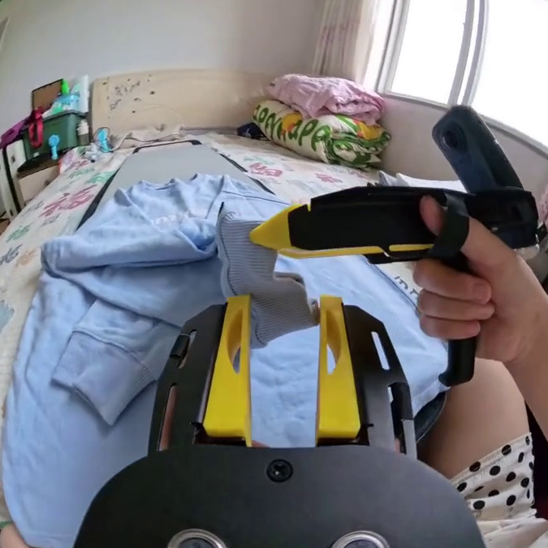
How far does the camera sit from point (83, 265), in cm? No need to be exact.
41 centimetres
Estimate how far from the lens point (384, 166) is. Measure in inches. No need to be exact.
80 inches
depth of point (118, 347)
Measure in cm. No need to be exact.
30 centimetres
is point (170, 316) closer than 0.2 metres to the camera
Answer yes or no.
No
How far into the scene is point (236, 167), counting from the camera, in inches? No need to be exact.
48 inches
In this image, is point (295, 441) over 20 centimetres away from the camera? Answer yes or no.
Yes
